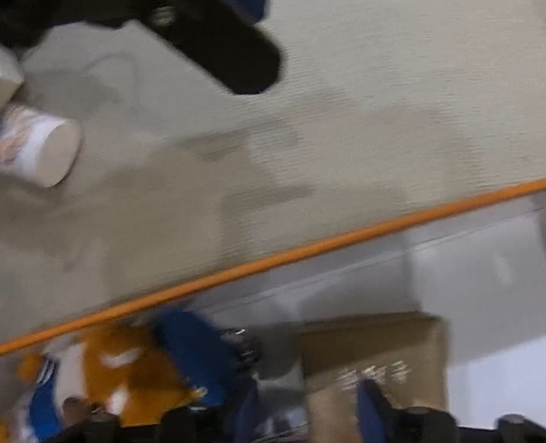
Q: Compute the depth of the white bottle at column 36, row 141 in camera coordinates. (Unit: cm)
A: 24.2 centimetres
Q: If I'm looking through this camera, how far away is the point at column 240, row 151 in cm?
A: 23.6 centimetres
Q: Tell me how far into the scene the point at column 516, row 316 sits, measured from the camera. (Unit: cm)
A: 19.1 centimetres
Q: What's the distance from my viewpoint to the point at column 347, row 37 in cm?
A: 24.1 centimetres
